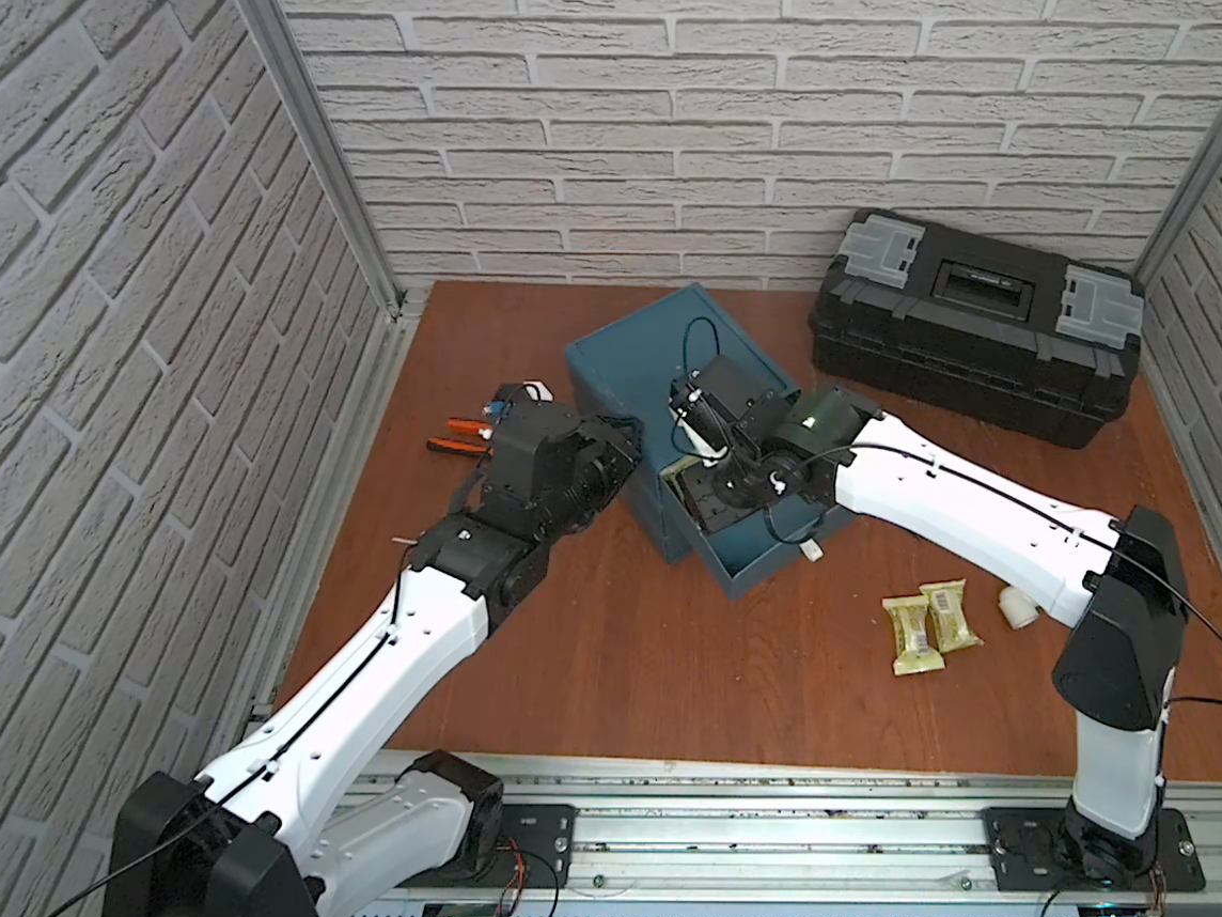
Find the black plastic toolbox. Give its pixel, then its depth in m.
(988, 327), 0.970 m
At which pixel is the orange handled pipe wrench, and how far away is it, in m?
(479, 432), 0.589 m
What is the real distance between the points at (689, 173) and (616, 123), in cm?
12.4
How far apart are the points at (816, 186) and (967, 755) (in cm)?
74.7
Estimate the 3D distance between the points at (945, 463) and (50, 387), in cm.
70.8
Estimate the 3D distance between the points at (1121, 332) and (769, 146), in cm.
51.3
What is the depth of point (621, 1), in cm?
91.2
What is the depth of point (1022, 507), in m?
0.509
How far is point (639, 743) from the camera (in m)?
0.821
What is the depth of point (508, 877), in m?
0.732
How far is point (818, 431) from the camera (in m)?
0.565
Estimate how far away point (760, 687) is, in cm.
85.9
